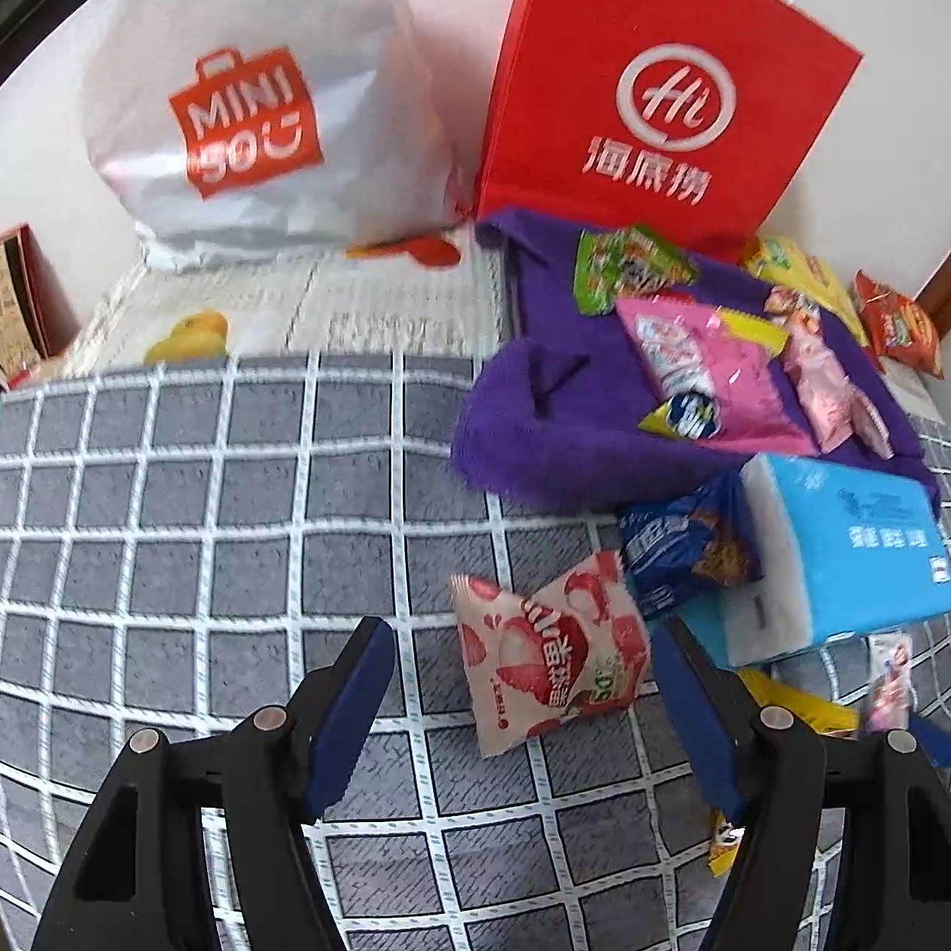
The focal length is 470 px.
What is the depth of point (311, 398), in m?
0.201
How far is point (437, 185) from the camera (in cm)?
27.3
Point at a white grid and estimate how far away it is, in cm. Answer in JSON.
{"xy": [213, 525], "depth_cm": 16.7}
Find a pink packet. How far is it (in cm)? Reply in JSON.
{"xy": [706, 373], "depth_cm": 20.7}
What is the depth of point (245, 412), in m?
0.188
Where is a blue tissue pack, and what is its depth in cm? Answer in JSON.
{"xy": [850, 540], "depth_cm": 17.0}
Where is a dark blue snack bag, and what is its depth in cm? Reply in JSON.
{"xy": [683, 547], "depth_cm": 18.9}
